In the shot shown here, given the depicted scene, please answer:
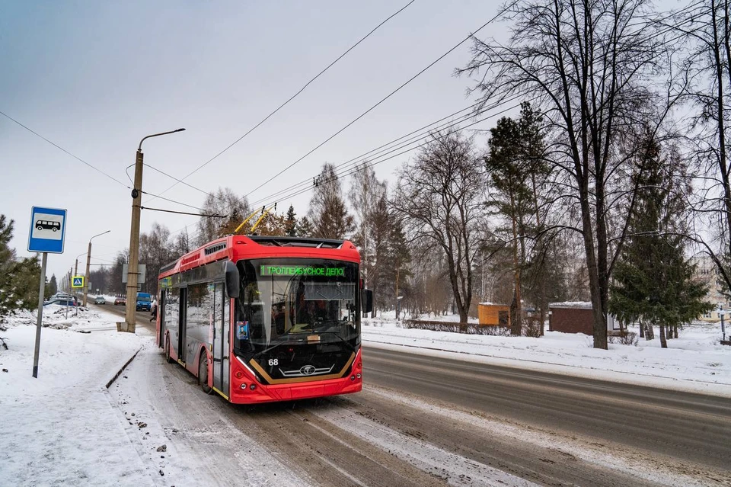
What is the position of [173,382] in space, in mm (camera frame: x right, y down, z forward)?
(-4218, 3069, 9812)

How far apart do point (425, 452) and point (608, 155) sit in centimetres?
1703

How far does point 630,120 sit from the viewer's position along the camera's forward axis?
1733cm

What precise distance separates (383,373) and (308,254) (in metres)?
5.37

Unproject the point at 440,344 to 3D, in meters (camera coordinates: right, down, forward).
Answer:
(3.78, 5.07, 22.47)

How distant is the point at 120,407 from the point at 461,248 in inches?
1186

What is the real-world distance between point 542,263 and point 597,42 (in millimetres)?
9044

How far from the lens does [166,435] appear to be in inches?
225

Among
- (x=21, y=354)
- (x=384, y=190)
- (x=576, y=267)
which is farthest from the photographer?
(x=384, y=190)

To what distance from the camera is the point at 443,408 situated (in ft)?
24.6

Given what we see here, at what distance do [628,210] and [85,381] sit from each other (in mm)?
18526

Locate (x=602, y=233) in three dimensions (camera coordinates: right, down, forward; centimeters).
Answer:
(947, -40, 1778)

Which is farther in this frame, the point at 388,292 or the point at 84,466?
the point at 388,292

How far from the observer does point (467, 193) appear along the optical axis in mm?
30766

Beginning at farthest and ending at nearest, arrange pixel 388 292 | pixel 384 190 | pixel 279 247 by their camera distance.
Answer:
pixel 388 292 > pixel 384 190 > pixel 279 247

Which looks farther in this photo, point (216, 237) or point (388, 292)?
point (388, 292)

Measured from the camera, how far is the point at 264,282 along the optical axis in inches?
279

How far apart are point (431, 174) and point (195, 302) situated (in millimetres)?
23871

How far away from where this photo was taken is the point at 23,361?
8883 mm

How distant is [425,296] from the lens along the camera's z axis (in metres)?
62.1

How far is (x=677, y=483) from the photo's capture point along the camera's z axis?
4484 millimetres

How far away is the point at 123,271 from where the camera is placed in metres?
19.9

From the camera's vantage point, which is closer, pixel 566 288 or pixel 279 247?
pixel 279 247
